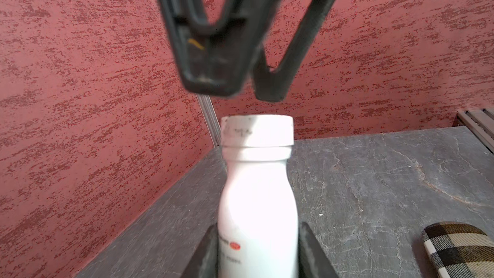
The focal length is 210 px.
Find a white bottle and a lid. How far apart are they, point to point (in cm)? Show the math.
White bottle: pixel (257, 208), depth ≈ 7.7 cm
Lid: pixel (252, 130), depth ≈ 7.9 cm
Difference in the image plane ≈ 2.6 cm
Depth difference = 7.9 - 7.7 = 0.2 cm
Total distance = √(difference in the image plane² + depth difference²) = √(2.6² + 0.2²) = 2.6 cm
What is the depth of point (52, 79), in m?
0.43
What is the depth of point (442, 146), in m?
0.42
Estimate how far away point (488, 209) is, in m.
0.28
